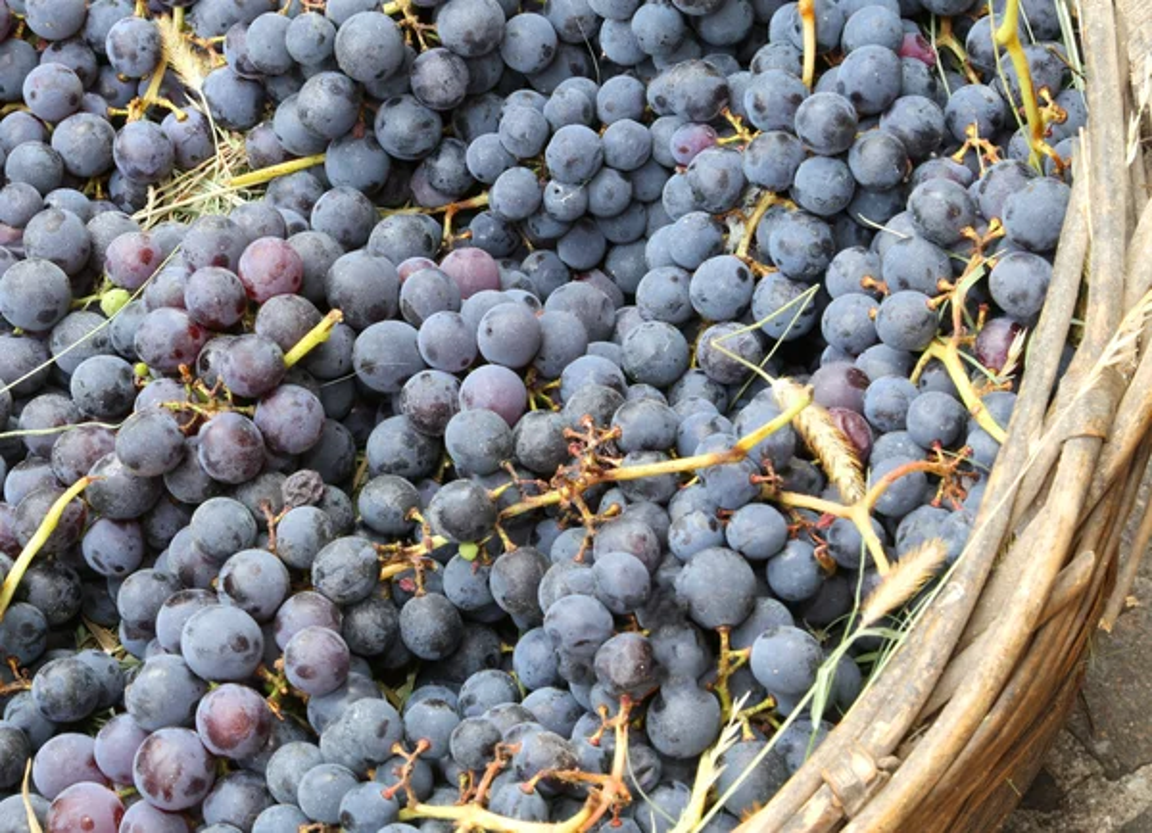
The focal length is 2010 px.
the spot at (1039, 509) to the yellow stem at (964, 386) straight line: 43 millimeters
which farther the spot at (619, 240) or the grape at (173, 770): The spot at (619, 240)
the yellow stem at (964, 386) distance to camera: 405 millimeters
